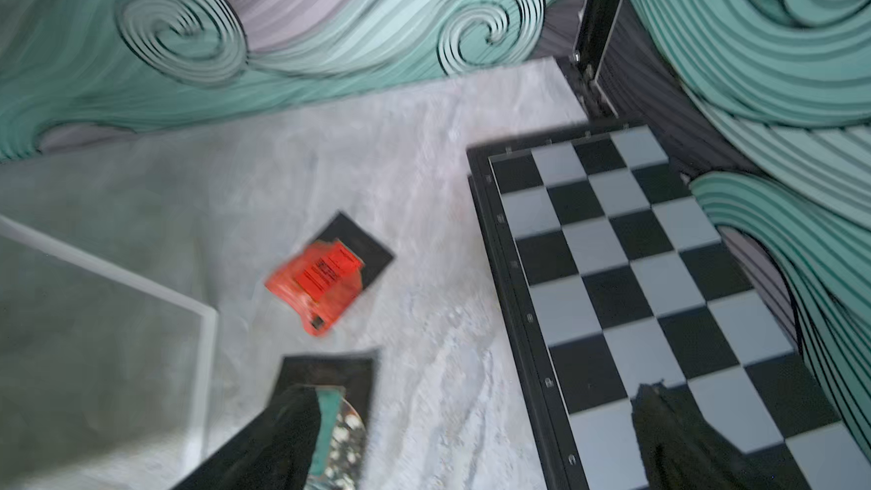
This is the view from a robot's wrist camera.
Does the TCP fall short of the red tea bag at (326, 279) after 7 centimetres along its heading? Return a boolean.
true

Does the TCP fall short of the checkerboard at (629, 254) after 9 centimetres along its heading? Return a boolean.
true

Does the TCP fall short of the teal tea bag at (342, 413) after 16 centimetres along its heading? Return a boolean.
false

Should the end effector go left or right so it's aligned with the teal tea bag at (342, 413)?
left

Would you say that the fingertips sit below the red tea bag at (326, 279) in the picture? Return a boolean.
true

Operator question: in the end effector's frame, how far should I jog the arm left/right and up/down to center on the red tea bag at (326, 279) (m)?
0.126 metres left, then 0.089 metres down

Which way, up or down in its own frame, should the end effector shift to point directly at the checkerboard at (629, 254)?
down

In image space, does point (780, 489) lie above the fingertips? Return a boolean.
false

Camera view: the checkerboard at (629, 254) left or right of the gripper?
right

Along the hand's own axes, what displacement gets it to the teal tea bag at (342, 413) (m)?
0.093 metres left, then 0.138 metres down, then 0.090 metres forward

